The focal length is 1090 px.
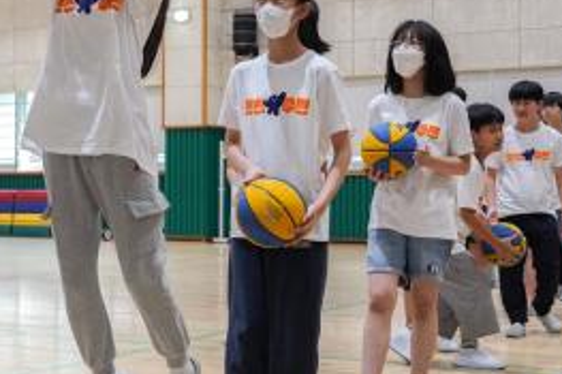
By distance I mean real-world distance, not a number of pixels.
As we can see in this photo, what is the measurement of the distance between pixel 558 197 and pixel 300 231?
446 centimetres

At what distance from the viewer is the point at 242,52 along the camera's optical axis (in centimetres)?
1567

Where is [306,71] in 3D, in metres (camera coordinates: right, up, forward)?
(0.08, 0.37, 3.49)

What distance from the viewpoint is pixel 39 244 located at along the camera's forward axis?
15.9 m

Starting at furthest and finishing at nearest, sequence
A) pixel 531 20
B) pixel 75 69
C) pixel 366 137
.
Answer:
pixel 531 20
pixel 366 137
pixel 75 69

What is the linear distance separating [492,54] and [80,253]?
41.3ft

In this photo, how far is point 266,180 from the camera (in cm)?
332

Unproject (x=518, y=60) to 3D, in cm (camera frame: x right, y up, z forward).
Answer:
(313, 169, 1496)

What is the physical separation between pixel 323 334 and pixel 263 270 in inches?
133

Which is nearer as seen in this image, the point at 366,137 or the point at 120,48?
the point at 120,48

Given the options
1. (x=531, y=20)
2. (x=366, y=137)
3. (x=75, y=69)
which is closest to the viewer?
(x=75, y=69)

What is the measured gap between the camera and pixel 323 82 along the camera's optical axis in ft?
11.4

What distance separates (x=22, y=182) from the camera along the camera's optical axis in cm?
1856

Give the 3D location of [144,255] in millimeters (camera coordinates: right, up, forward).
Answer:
(-393, -197, 3136)

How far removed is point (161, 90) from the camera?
1703cm

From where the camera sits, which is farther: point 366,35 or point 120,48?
point 366,35

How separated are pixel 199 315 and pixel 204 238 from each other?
8.87 m

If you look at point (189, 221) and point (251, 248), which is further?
point (189, 221)

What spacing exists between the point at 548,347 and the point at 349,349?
117 cm

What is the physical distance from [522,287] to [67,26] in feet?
14.4

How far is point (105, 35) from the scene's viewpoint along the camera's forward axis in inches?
122

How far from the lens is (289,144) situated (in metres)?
3.45

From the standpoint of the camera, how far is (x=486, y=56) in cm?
1513
